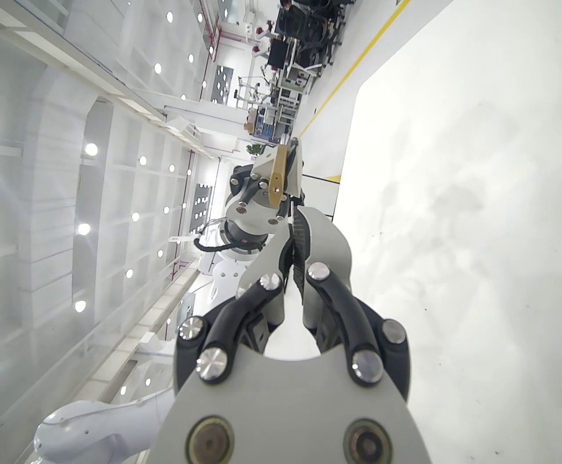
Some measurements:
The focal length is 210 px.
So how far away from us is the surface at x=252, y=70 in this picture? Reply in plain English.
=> Depth: 5.71 metres.
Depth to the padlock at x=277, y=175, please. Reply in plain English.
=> Estimated at 0.17 metres.
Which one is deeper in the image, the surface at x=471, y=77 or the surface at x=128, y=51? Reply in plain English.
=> The surface at x=128, y=51 is the more distant one.
